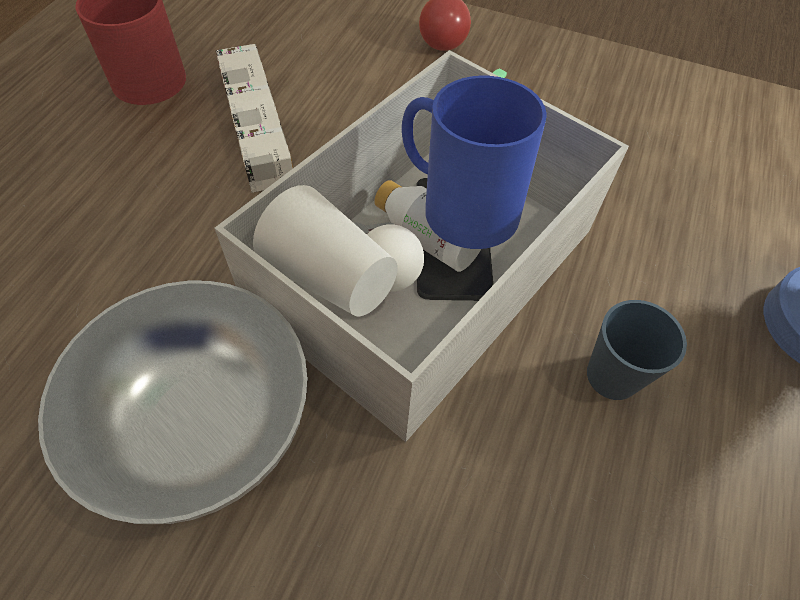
Prompt: How much larger is the depth of the ball located at column 444, row 23 than that of the cup located at column 638, row 345 (mm)? Digits only.
Response: 206

Prompt: Find the distance between the spot at column 591, row 490 and the camera. Give it in mm. Digits only.
Response: 488

Prompt: I want to know how far the bowl located at column 173, row 402 is from the camera. Give it in mm. Digits only.
Response: 514

Prompt: Is the mug located at column 475, row 172 less than 300 mm away from where the picture was taken?
Response: no

